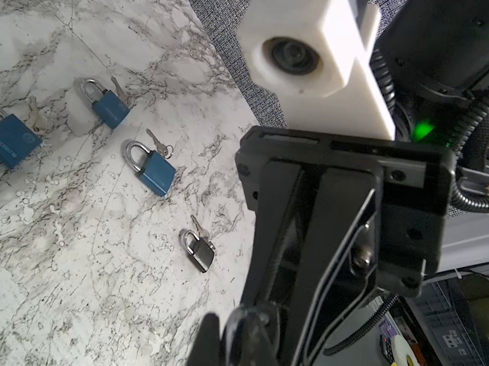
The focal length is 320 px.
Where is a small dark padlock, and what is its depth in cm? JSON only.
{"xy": [201, 253], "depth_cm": 41.1}
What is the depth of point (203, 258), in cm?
40.9
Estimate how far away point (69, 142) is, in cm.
34.3
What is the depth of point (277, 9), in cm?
10.1
